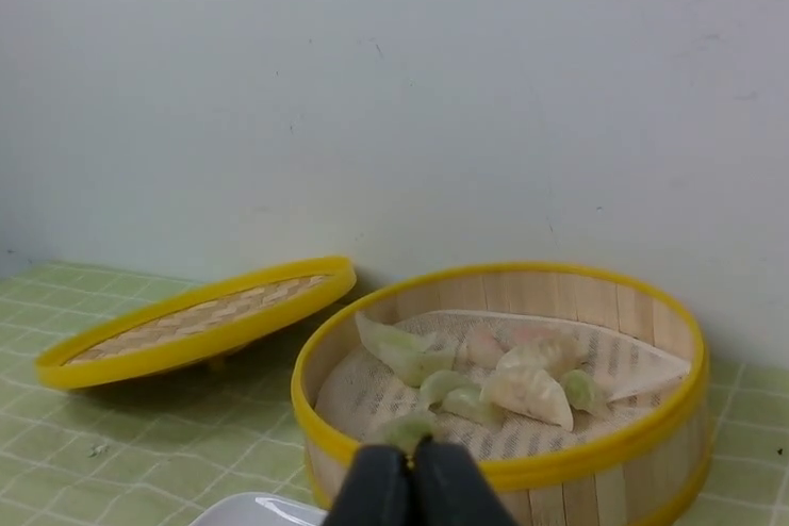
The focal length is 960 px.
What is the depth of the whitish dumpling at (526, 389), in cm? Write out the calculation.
True size ≈ 5.3 cm
Edges: (490, 377), (570, 405)
Size in pixels = sqrt((570 - 490)^2 + (405 - 377)^2) = 85 px
Depth = focal length * true size / size in pixels = 960 * 5.3 / 85 = 59.9 cm
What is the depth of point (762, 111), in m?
0.606
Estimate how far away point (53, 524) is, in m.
0.646
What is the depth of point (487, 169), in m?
0.732
